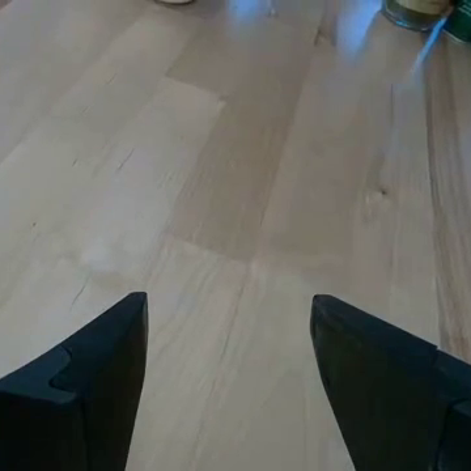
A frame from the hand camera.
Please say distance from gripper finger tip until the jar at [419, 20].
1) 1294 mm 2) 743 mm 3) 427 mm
3
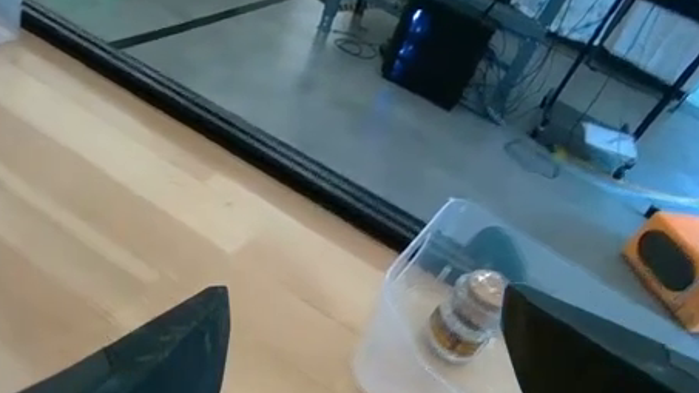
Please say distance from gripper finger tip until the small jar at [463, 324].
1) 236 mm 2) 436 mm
1
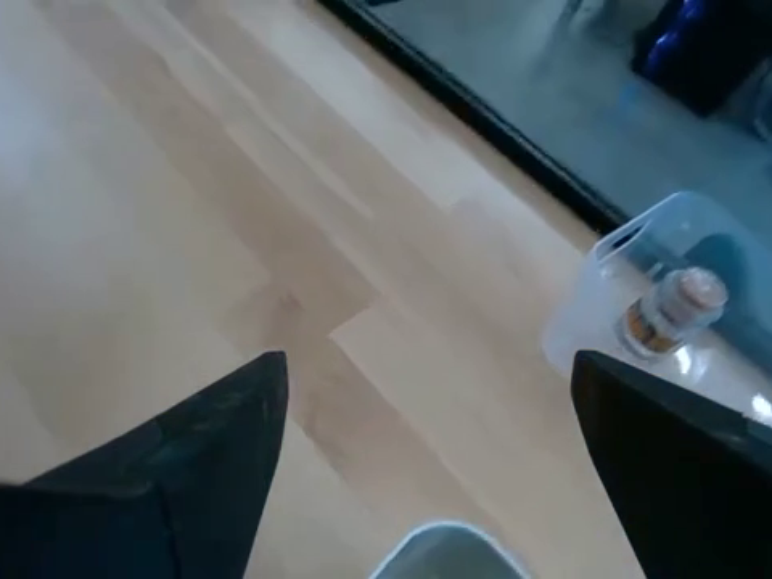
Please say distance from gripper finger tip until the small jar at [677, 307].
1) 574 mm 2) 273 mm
2
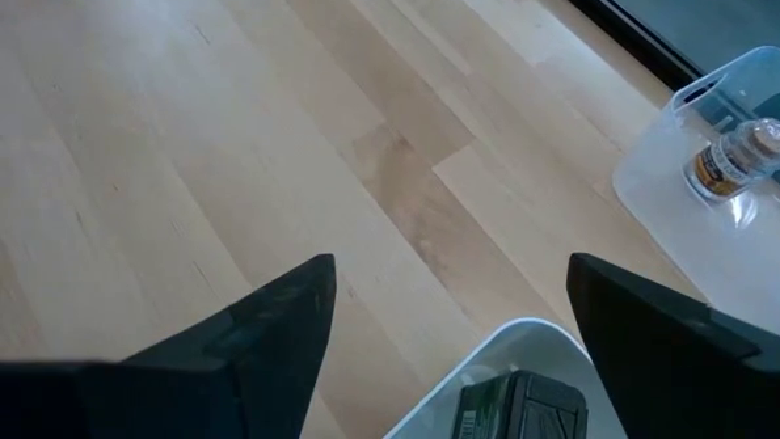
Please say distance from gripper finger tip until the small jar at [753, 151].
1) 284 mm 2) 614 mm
1
